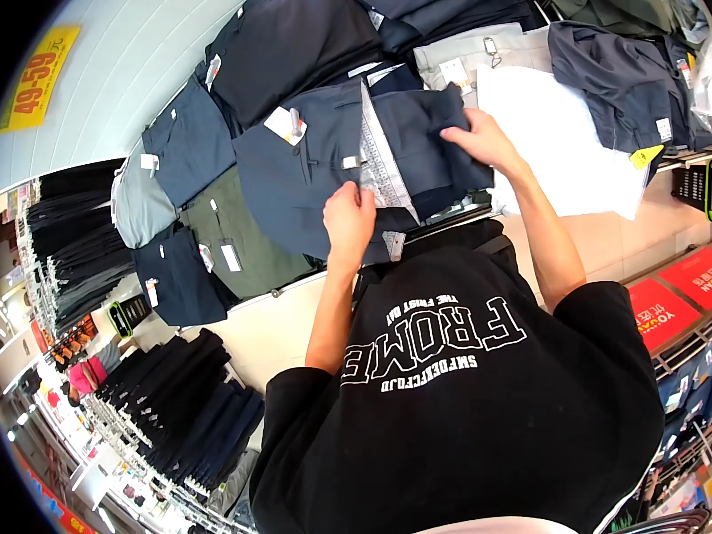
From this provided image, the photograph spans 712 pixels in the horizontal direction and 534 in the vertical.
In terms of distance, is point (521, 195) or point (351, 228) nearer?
point (521, 195)

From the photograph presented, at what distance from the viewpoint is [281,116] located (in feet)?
1.45

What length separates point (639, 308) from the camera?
0.75 metres

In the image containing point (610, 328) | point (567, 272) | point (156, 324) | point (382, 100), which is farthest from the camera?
point (156, 324)

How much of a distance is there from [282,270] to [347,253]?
0.930 feet

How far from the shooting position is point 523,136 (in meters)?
0.41

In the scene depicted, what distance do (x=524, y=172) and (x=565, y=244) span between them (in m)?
0.12

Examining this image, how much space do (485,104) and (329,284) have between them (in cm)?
43.1

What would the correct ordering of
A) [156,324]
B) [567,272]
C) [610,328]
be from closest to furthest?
1. [610,328]
2. [567,272]
3. [156,324]

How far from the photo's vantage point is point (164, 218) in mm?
691

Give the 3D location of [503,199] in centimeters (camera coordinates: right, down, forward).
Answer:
(29.4, -13.8, 48.3)

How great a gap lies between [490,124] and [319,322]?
15.06 inches

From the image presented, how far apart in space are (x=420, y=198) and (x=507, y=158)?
0.612 ft

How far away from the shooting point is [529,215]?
31.8 centimetres

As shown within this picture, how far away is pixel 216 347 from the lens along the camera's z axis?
186.8 centimetres

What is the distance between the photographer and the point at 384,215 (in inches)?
19.00

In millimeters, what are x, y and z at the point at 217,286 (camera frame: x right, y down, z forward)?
(-414, 57, 741)

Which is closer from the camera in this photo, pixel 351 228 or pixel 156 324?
pixel 351 228

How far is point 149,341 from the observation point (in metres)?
2.15

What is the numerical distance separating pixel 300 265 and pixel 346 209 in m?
0.28

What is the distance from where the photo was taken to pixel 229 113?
1.777 feet

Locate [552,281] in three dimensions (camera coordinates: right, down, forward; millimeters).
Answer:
(275, 20, 314)
